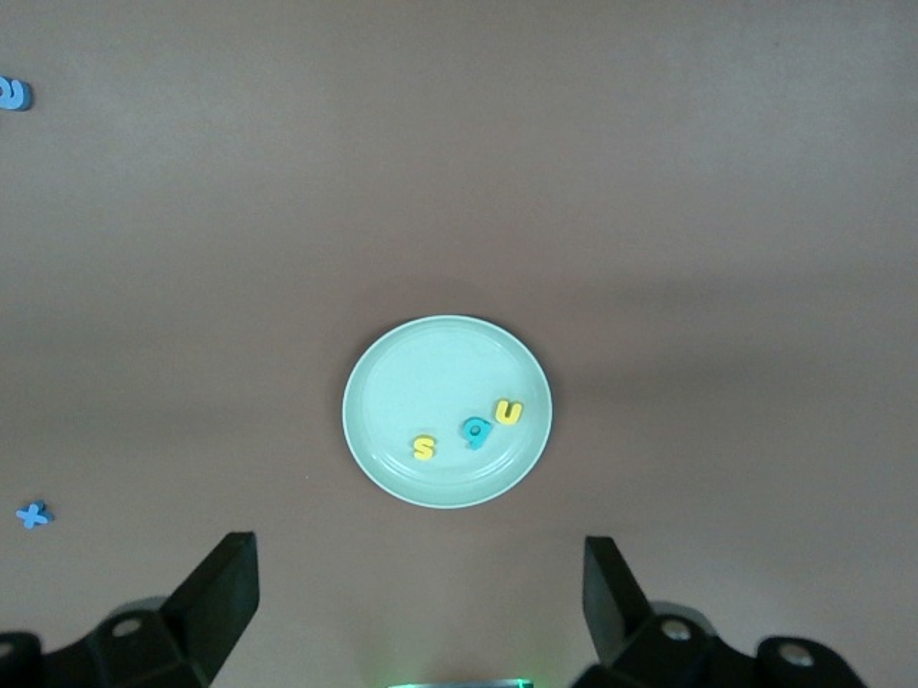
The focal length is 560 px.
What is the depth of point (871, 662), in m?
0.665
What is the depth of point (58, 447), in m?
0.541
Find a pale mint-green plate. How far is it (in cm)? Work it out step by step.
Position in the image: (435, 373)
Endpoints: (343, 412), (551, 412)
Size in the image = 551 - 343 = 208 px
Physical size: about 19.7 cm
Depth = focal length * physical size / size in the image = 560 * 19.7 / 208 = 53.0 cm
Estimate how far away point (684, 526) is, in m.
0.600
